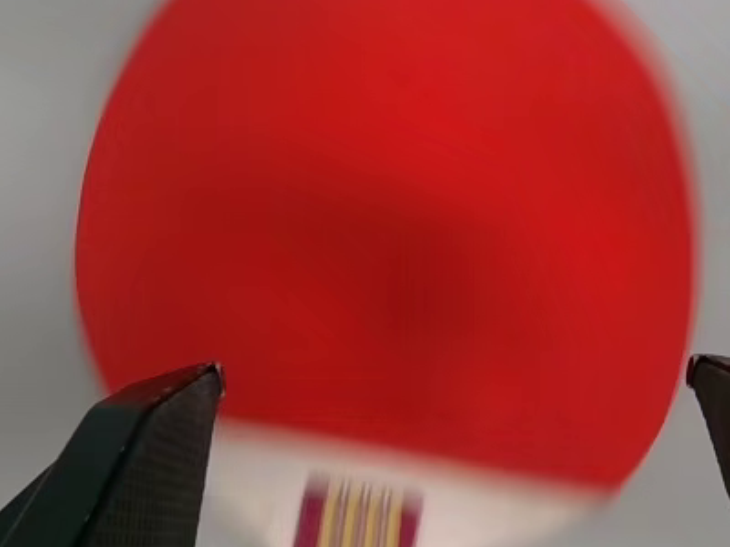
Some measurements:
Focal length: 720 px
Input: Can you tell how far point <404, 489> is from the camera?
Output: 16.9 cm.
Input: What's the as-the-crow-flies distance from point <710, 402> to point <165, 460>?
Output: 7.3 cm.
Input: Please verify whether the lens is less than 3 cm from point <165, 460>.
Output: Nope.
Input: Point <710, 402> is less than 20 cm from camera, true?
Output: Yep.
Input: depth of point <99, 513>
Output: 6.3 cm.
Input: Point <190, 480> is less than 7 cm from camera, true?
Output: Nope.
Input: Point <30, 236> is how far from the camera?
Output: 17.5 cm.
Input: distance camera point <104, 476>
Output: 6.6 cm.
